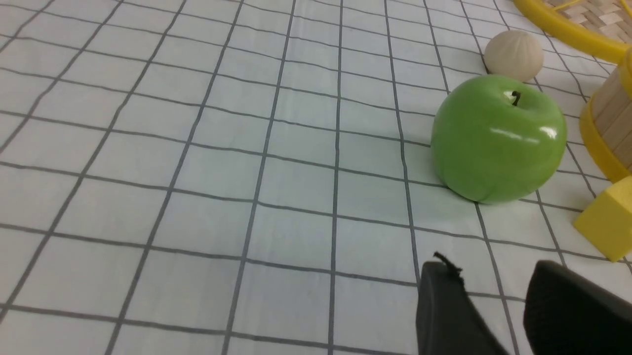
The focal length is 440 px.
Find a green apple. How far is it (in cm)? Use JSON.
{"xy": [499, 128], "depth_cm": 25.8}
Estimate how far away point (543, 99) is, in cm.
27.3
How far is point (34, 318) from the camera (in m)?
0.197
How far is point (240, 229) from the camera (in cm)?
24.9
